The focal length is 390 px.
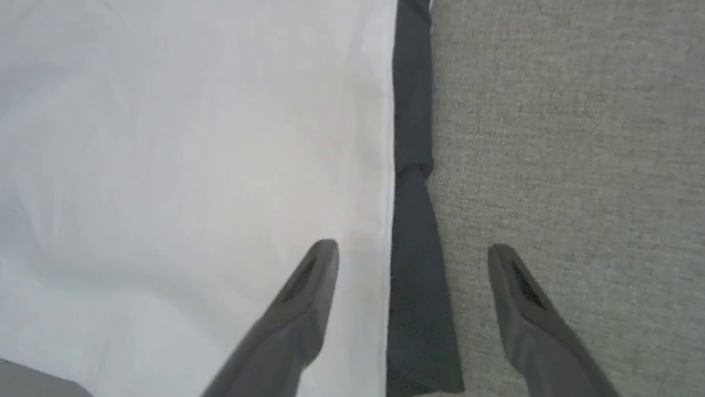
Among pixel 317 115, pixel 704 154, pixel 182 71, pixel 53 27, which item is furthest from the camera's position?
pixel 53 27

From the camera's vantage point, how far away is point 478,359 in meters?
0.110

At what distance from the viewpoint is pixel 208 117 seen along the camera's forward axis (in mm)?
159

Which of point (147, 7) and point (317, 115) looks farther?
point (147, 7)

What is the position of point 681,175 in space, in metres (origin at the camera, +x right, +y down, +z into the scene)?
(0.082, -0.006, 0.086)

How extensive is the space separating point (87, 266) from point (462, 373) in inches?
6.69

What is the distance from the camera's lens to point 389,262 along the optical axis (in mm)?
120

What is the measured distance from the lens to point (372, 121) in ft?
0.408

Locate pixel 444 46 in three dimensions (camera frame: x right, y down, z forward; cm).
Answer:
(2.8, -4.5, 11.4)

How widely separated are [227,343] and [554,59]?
0.147 m

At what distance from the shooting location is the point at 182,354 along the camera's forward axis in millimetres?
159

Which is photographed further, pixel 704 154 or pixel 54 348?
pixel 54 348

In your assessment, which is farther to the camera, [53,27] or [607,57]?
[53,27]

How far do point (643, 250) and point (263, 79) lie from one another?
0.438 ft

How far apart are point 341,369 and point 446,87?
9.8 centimetres

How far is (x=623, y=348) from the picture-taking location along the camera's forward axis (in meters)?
0.091

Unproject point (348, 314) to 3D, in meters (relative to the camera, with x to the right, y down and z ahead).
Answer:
(-0.001, 0.039, 0.128)

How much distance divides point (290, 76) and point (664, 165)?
0.387 ft

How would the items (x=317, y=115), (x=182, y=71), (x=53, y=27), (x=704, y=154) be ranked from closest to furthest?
(x=704, y=154)
(x=317, y=115)
(x=182, y=71)
(x=53, y=27)

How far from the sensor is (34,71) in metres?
0.200

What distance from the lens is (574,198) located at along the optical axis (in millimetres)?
97

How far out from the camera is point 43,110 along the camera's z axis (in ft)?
0.653

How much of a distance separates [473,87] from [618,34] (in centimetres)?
3.9
